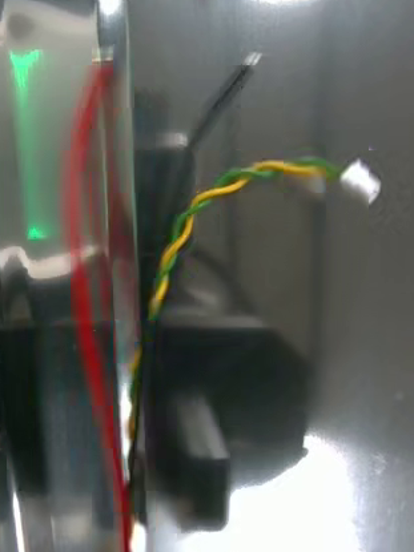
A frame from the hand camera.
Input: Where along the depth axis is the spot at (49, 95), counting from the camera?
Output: Its depth is about 4.3 inches.
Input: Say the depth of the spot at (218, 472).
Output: It's about 4.3 inches away.
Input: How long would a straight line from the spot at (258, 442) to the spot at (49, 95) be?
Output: Somewhere around 3.3 inches.
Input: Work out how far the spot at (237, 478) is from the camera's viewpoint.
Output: Estimated at 4.4 inches.
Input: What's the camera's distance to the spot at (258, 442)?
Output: It's roughly 4.3 inches from the lens.
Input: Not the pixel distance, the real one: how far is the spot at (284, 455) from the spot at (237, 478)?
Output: My estimate is 0.4 inches.
